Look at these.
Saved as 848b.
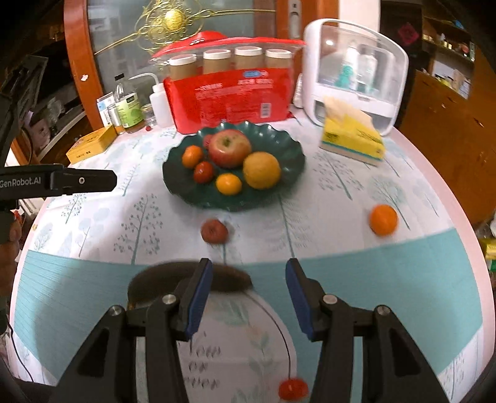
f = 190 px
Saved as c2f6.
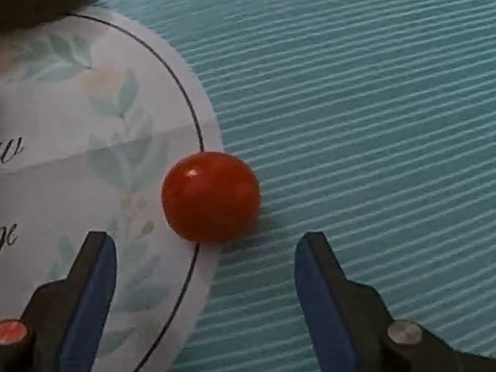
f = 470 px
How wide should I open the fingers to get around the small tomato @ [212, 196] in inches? Maybe 1.1 inches.
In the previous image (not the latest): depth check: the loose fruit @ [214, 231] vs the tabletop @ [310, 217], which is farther The tabletop lies farther out.
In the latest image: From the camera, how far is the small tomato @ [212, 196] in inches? About 4.8 inches from the camera.
